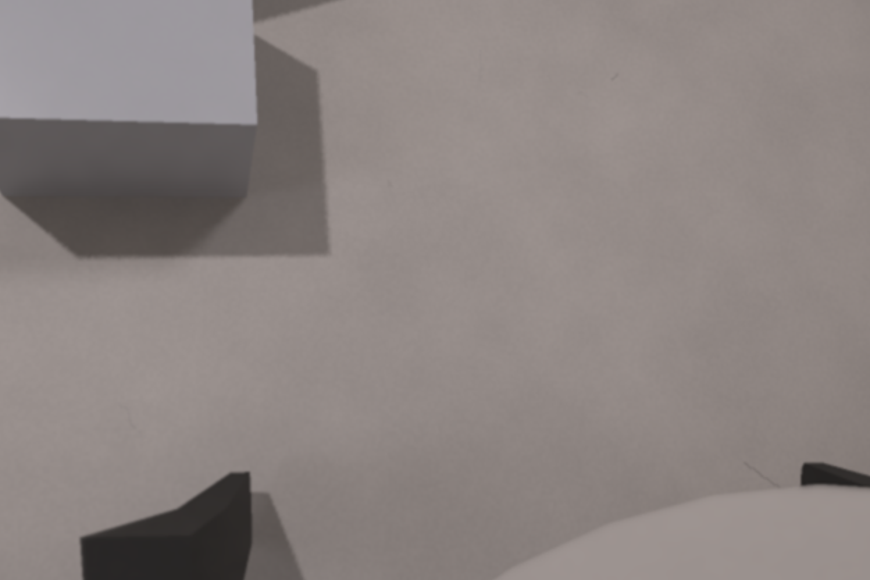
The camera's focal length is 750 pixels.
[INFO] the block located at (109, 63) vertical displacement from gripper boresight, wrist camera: 7.1 cm up.
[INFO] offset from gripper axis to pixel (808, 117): 8.0 cm to the right; 6.8 cm up.
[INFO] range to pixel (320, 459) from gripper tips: 3.6 cm.
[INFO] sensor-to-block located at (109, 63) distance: 11.6 cm.
